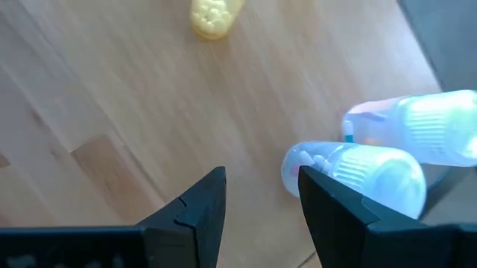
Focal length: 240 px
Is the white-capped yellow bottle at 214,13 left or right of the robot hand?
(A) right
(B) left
(B) left
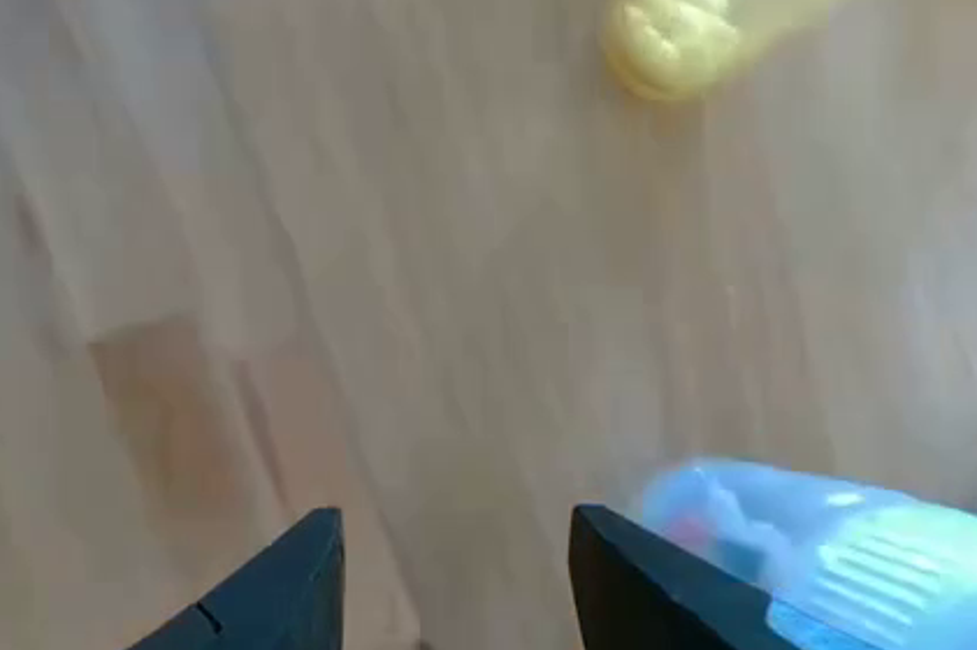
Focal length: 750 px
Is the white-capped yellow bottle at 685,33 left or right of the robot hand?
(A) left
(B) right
(B) right
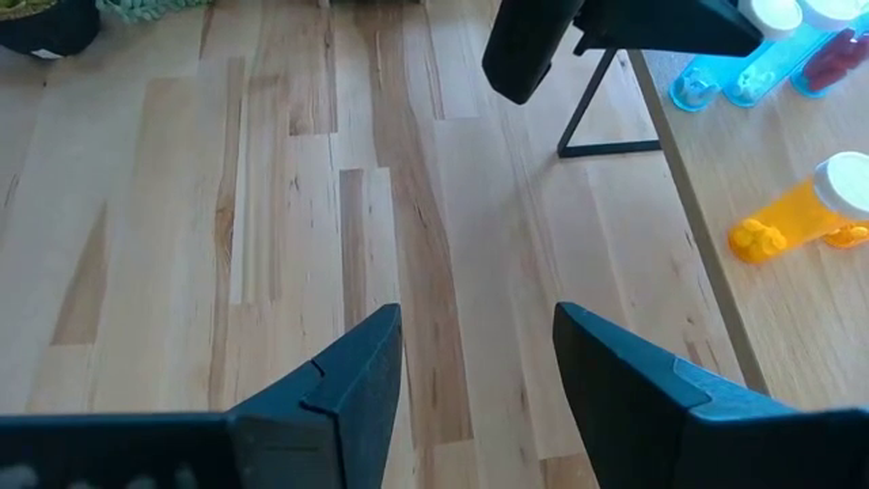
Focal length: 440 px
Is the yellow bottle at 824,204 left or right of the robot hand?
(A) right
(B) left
(A) right
